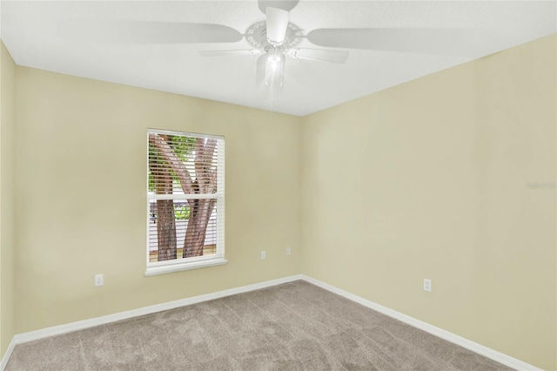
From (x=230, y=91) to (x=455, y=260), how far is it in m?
2.86

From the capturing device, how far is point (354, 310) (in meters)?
3.28

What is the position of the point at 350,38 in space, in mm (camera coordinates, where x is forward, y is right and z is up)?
(2131, 525, 1072)

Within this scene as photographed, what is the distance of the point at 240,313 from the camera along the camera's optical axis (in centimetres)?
319

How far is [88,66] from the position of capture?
104 inches

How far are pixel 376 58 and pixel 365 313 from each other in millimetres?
2590

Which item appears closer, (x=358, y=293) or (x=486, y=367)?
(x=486, y=367)

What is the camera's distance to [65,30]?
2.04 m

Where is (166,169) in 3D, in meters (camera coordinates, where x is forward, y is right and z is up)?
(3.41, -1.31, 0.19)

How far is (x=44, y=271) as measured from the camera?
2709 millimetres

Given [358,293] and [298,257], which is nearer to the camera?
[358,293]

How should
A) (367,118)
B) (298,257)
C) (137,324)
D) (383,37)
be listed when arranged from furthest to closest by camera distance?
(298,257) → (367,118) → (137,324) → (383,37)

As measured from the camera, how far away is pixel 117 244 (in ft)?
10.0

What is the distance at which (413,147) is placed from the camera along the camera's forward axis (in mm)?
2992

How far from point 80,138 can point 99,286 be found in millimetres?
1496

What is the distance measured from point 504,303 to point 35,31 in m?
4.05

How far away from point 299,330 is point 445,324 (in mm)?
1344

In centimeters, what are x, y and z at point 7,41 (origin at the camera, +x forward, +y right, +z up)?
(219, -203, 108)

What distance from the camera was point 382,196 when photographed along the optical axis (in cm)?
330

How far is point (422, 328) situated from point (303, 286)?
5.41 feet

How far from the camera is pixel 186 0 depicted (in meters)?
1.70

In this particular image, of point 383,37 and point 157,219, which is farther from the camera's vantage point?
point 157,219

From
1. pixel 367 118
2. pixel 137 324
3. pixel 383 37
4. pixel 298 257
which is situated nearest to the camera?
pixel 383 37
